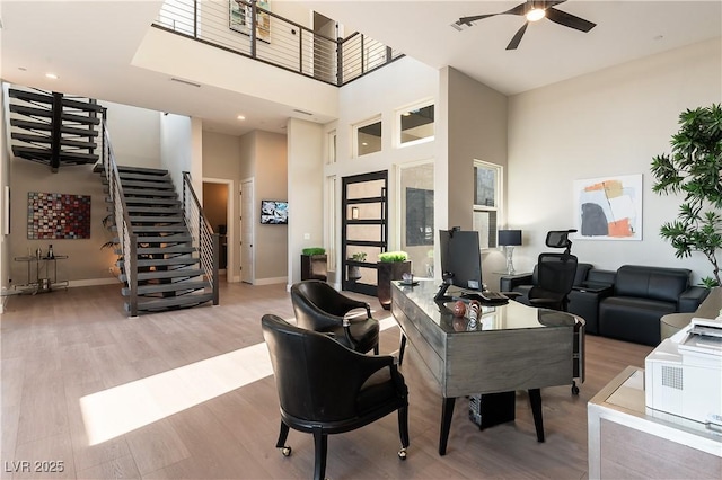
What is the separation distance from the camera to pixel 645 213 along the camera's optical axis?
4.96 meters

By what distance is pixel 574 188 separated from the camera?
5.62 m

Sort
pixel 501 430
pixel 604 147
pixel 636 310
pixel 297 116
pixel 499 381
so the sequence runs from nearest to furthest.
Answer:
pixel 499 381, pixel 501 430, pixel 636 310, pixel 604 147, pixel 297 116

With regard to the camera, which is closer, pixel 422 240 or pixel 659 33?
pixel 659 33

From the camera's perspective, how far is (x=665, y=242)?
482 centimetres

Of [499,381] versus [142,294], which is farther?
[142,294]

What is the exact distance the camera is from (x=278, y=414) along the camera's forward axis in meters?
2.71

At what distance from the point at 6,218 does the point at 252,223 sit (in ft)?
14.1

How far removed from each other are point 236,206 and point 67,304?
4015 millimetres

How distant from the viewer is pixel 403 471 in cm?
205

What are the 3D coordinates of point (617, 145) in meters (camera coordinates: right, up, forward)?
(3.66, 1.34, 5.21)

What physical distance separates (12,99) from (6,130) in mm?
1052

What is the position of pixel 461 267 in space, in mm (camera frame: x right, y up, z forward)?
(721, -197, 2609)

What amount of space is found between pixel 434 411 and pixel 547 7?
11.8ft

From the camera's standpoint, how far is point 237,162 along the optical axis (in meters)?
9.38

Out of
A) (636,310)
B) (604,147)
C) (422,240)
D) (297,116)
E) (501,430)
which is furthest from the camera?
(297,116)

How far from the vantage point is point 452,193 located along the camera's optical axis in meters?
5.36

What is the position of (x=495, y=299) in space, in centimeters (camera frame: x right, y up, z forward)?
(102, -45, 276)

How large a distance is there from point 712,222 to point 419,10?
4.13 m

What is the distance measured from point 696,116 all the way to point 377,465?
14.8 feet

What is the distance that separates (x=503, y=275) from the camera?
598 cm

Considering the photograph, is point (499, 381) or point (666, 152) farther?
point (666, 152)

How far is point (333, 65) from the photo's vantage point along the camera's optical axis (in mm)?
8547
